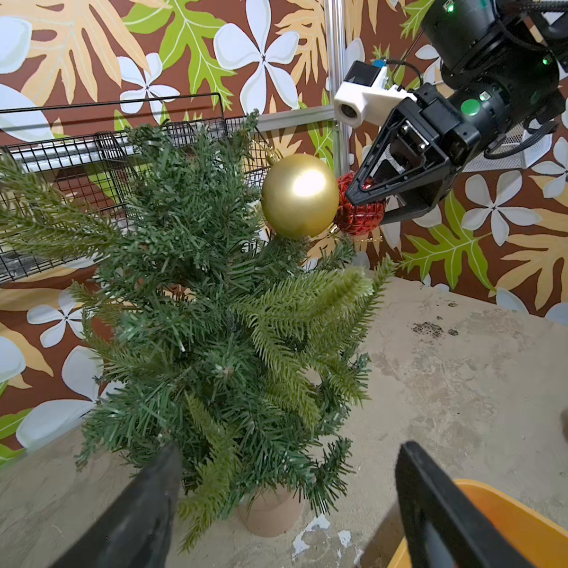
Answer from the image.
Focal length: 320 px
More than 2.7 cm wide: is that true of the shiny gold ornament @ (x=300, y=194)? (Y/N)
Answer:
Y.
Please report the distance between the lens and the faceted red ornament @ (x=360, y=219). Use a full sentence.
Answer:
From the viewpoint of this photo, the faceted red ornament @ (x=360, y=219) is 28.7 cm away.
